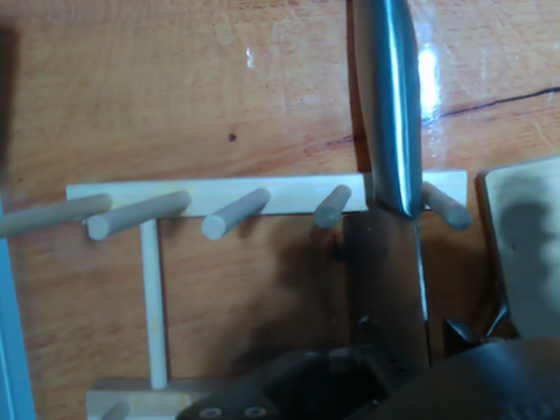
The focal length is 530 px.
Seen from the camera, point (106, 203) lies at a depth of 28 centimeters.
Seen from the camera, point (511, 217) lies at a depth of 26 centimeters.
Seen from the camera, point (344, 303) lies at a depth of 30 centimeters.
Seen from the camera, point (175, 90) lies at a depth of 30 centimeters.
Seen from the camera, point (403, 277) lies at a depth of 22 centimeters.
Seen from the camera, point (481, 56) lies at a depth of 27 centimeters.
